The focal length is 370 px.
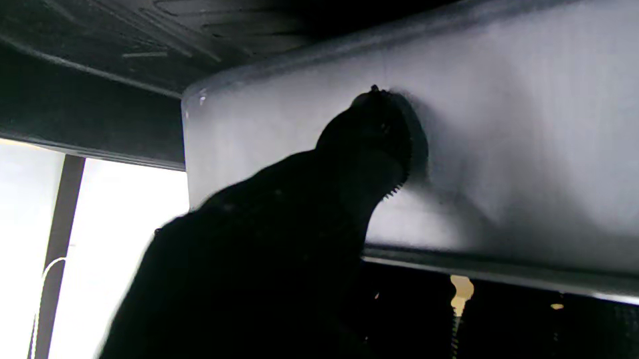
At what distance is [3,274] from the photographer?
1.03 m

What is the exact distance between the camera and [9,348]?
1.05 meters

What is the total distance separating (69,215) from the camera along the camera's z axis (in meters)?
1.11

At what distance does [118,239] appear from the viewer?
106.4 cm

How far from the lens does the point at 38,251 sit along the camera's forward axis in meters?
1.07

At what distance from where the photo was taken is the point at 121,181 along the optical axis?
108.5cm

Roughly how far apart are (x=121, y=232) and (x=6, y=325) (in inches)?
13.60

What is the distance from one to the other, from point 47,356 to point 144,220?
45.6 centimetres

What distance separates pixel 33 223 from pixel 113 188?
20.2cm

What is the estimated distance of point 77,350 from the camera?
1.08 m

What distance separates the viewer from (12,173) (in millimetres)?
1029

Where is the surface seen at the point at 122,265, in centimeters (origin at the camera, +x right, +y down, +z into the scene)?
(-51.4, 22.7, 105.2)

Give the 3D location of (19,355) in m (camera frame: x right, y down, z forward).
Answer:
(-0.764, 0.452, 1.060)

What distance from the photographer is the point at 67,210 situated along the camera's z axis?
3.621 feet

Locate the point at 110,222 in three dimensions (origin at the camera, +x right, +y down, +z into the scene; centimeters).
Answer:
(-55.7, 11.6, 107.8)
